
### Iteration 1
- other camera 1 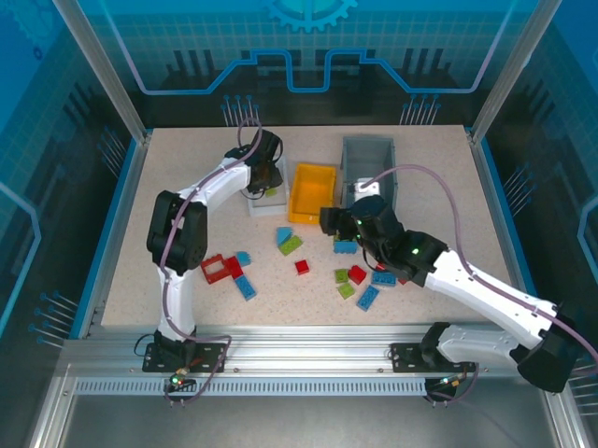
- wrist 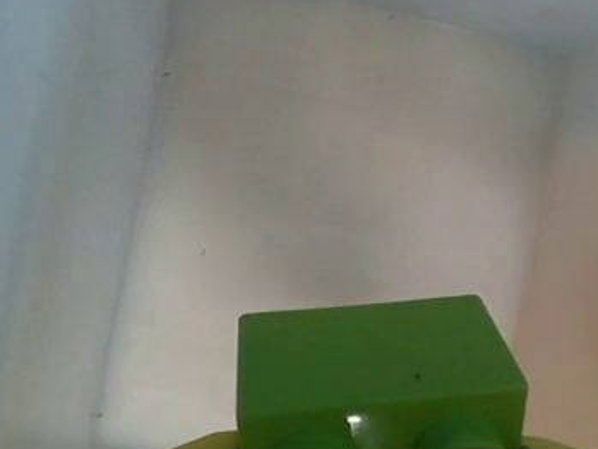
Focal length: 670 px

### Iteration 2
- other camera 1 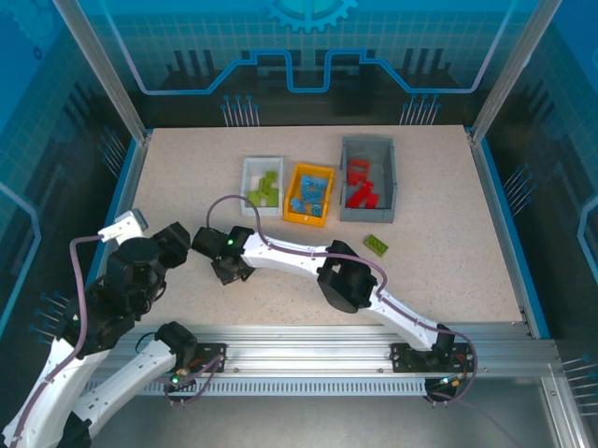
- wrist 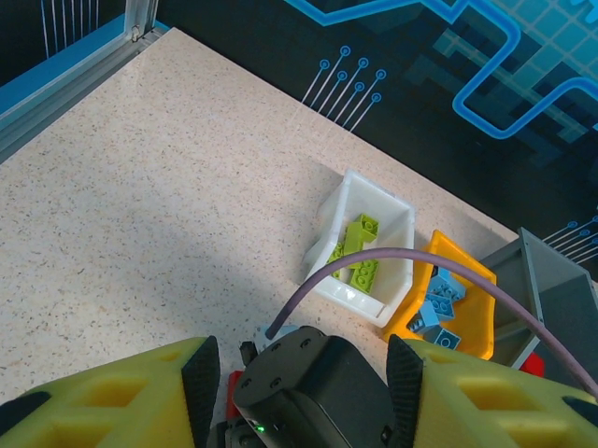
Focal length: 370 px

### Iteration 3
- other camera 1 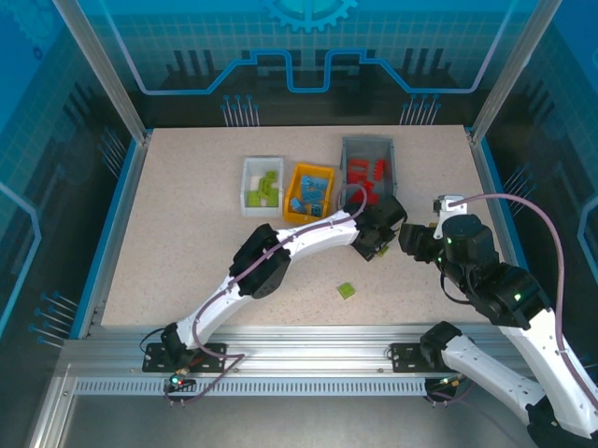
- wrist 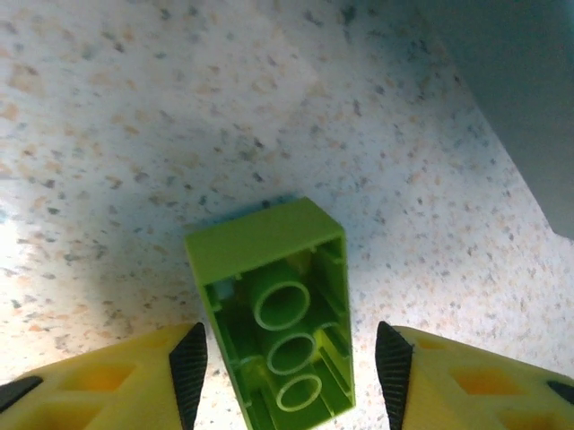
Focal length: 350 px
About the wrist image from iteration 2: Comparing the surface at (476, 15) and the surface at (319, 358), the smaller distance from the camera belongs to the surface at (319, 358).
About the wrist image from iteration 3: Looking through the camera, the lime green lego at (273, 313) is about 0.08 m away.
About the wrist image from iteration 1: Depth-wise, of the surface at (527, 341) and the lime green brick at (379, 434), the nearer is the lime green brick at (379, 434).
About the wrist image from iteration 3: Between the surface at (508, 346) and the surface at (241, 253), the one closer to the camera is the surface at (241, 253).
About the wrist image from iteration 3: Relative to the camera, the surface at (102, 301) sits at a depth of 0.08 m.
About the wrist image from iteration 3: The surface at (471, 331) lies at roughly 0.16 m from the camera.
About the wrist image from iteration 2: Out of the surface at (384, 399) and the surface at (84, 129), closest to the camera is the surface at (384, 399).
